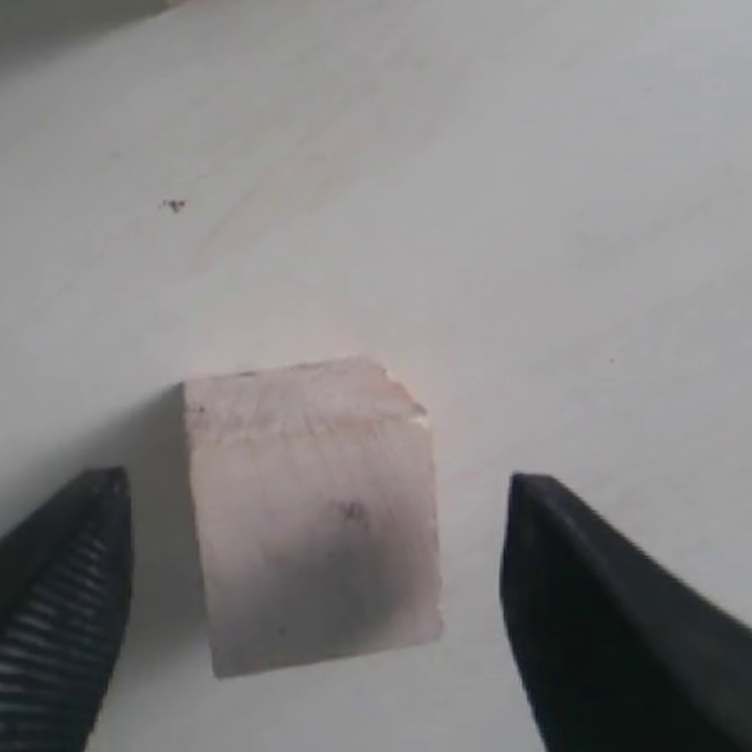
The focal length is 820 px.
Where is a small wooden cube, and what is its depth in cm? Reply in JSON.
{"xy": [309, 457], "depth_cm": 13.0}
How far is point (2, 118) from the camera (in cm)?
14.9
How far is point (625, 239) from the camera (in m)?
0.174
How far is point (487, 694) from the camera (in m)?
0.189
